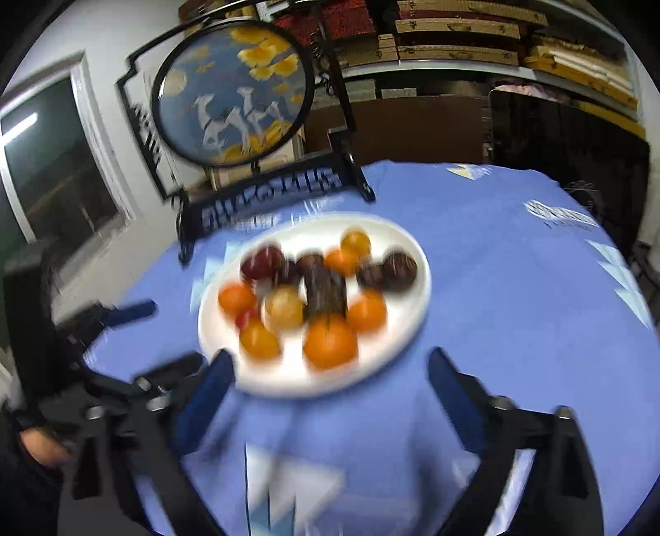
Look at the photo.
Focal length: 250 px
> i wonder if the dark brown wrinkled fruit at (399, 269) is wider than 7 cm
no
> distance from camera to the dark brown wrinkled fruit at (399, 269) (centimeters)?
about 24.3 cm
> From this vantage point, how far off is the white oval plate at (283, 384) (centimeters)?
about 17.9 cm
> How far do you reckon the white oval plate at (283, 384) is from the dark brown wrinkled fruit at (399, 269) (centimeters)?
about 15.1 cm
